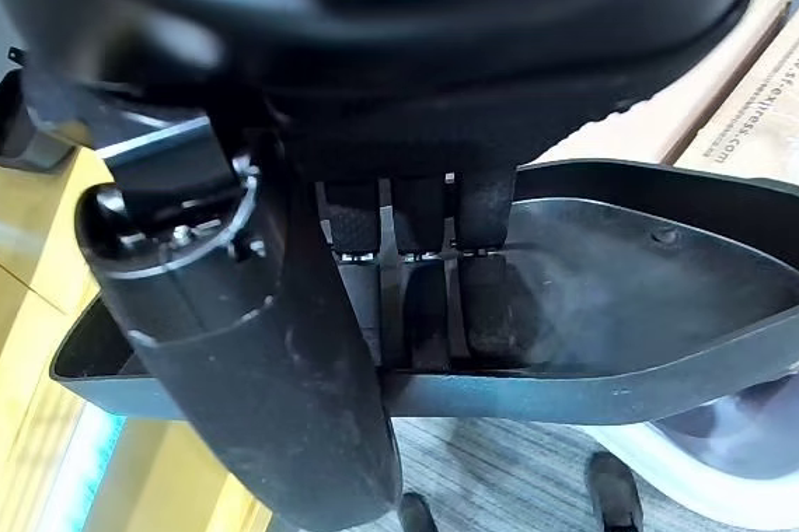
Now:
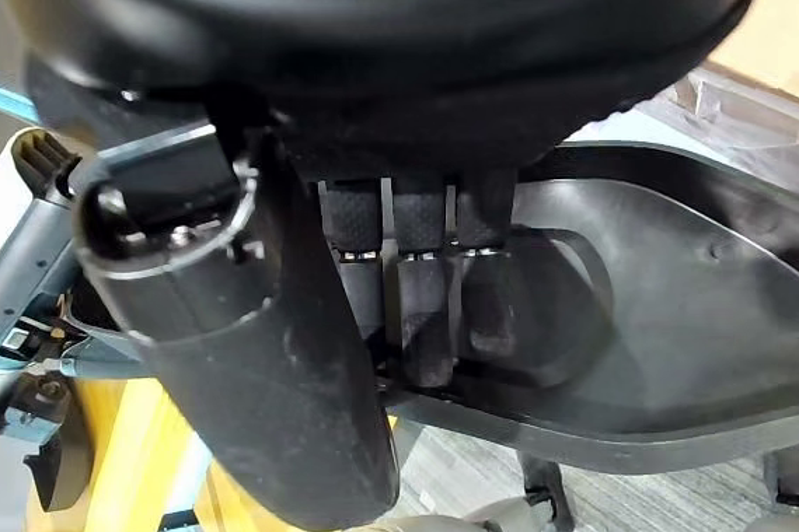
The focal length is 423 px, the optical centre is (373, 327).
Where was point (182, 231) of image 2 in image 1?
on the gripper
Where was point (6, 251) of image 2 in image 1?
out of view
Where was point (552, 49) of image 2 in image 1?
on the gripper
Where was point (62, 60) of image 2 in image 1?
on the gripper
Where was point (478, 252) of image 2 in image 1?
moved
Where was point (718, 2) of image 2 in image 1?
on the gripper
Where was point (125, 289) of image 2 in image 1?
on the gripper
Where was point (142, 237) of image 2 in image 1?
on the gripper
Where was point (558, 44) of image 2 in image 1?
on the gripper
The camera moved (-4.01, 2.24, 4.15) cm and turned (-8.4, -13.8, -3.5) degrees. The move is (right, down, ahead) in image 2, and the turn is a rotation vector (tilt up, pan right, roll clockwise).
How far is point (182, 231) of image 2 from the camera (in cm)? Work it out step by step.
Same point in image 1: it moves with the camera, so can't triangulate
Depth by eye: about 5.3 cm
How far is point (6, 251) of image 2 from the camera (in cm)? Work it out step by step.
Same point in image 1: out of view, so can't triangulate
Depth by eye: about 15.8 cm
